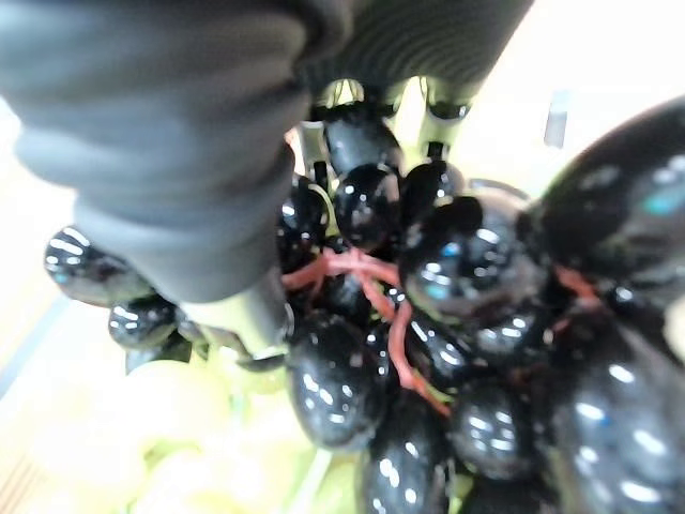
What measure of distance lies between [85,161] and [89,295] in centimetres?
6.4

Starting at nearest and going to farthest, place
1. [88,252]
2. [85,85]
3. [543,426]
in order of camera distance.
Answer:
[85,85] → [543,426] → [88,252]

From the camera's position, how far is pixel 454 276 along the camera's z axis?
0.068 m

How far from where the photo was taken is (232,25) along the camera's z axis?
0.039 m

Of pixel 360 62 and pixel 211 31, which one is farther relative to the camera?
pixel 360 62

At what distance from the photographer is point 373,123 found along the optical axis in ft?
0.333

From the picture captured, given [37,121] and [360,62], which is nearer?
[37,121]

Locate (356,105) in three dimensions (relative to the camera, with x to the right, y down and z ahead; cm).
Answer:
(0.9, -5.1, 10.2)

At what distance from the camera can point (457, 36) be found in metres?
0.064

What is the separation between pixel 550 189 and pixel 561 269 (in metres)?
0.016

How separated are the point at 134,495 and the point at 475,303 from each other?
0.116 metres

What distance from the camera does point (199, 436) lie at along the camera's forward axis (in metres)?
0.103

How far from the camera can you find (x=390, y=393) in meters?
0.082

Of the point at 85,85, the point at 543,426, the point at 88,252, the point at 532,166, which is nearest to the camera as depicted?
the point at 85,85

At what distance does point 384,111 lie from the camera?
0.103 meters

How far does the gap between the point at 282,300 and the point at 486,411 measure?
1.93 inches

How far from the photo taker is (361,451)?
0.080 m

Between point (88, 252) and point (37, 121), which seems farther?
point (88, 252)

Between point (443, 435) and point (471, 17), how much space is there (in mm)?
85

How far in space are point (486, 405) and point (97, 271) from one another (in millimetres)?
100

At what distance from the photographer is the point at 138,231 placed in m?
0.053

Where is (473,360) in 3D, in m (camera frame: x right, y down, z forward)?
(0.033, 0.020, 0.077)

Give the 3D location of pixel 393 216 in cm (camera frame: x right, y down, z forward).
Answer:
(1.8, -1.5, 9.0)
